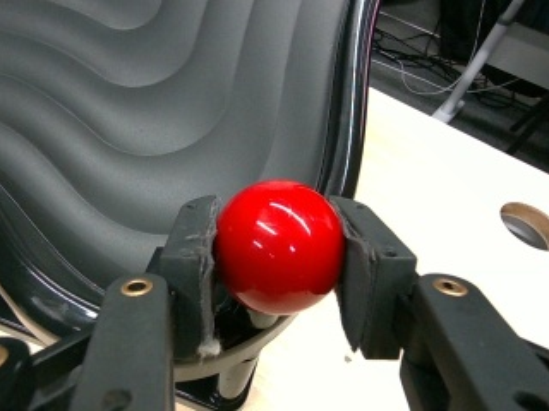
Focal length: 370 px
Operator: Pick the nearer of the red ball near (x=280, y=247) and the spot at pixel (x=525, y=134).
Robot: Going with the red ball near (x=280, y=247).
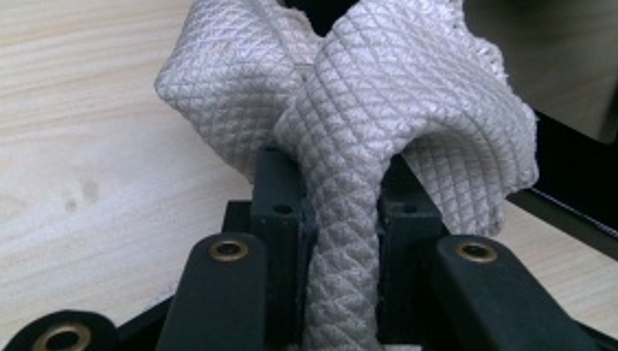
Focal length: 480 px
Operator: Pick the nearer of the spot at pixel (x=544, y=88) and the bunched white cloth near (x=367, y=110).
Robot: Going with the bunched white cloth near (x=367, y=110).
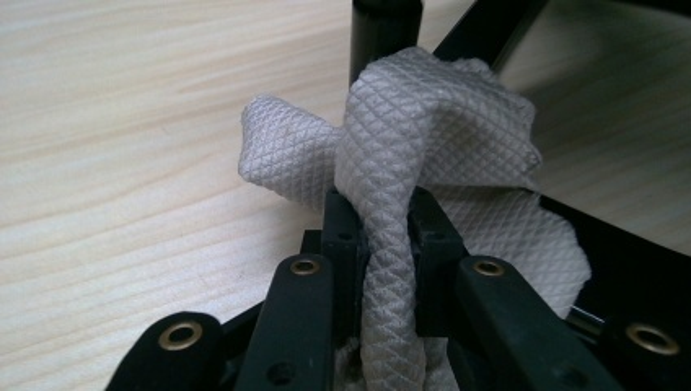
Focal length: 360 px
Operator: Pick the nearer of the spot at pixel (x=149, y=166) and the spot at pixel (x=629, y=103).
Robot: Going with the spot at pixel (x=149, y=166).
